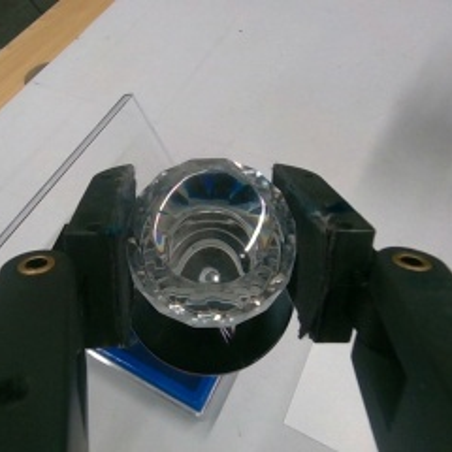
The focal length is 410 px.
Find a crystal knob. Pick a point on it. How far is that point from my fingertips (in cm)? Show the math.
Where the fingertips would meet: at (201, 208), depth ≈ 10.8 cm
Crystal knob: at (211, 242), depth ≈ 9.9 cm
Forward = object depth - fingertip depth = 9.9 - 10.8 = -0.9 cm
Right of the fingertips ≈ 0.2 cm
Down from the fingertips ≈ 0.8 cm
Straight-line distance = √(forward² + right² + down²) = √((-0.9)² + 0.2² + 0.8²) = 1.2 cm
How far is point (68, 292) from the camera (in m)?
0.07
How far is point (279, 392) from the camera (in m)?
0.24
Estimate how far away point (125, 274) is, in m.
0.09
